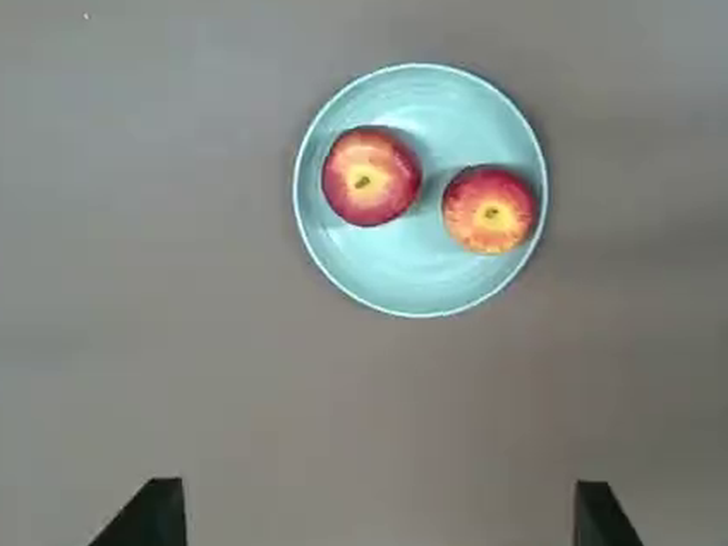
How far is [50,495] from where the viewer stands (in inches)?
25.98

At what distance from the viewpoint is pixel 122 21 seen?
0.544 meters

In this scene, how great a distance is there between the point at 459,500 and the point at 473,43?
401 mm

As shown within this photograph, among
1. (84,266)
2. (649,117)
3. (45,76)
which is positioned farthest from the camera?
(84,266)

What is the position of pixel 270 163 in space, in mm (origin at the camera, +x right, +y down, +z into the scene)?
(-76, -90, 557)

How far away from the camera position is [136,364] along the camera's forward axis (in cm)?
61.6

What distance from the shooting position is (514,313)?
0.561m

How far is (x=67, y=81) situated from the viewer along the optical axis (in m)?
0.561

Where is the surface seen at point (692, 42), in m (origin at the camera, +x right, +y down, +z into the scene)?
(0.253, -0.178, 0.493)

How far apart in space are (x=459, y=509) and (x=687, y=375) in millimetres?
239

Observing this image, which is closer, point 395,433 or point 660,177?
point 660,177

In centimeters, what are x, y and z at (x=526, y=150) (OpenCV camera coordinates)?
(12.7, -9.6, 51.1)

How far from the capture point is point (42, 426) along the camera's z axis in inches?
25.30

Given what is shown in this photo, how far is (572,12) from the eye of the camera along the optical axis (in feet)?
1.639

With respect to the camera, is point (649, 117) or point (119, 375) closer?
point (649, 117)

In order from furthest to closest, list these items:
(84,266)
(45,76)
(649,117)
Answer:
(84,266) > (45,76) > (649,117)

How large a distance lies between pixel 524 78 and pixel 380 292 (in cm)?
20.7

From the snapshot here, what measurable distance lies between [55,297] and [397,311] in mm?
305

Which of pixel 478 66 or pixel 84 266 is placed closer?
pixel 478 66

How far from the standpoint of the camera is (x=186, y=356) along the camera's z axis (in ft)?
1.993

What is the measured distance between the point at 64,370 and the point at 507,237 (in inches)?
16.45

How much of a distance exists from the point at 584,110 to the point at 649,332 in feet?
0.641

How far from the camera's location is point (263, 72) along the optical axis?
54.0cm
